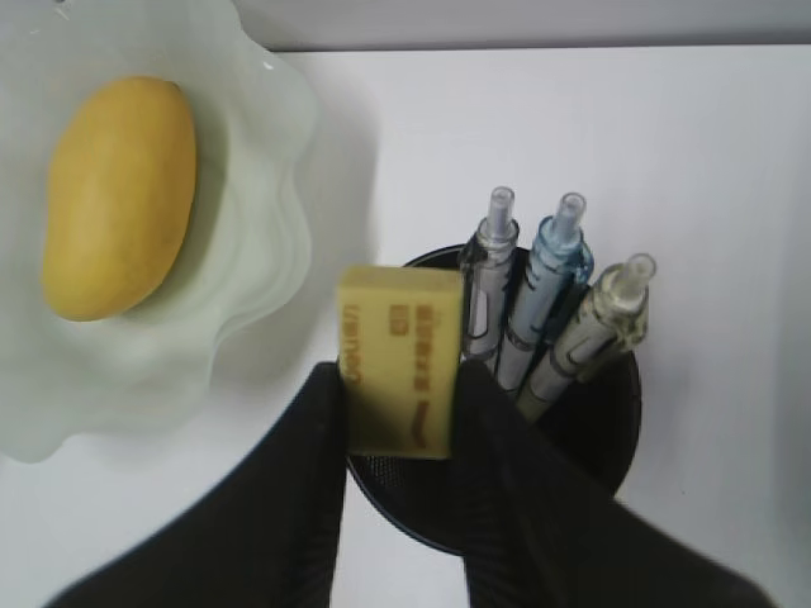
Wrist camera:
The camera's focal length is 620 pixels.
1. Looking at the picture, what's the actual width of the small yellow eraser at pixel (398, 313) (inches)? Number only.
0.8
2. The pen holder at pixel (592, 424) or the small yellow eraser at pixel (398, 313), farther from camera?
pen holder
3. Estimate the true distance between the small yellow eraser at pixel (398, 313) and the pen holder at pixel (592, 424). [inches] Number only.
4.2
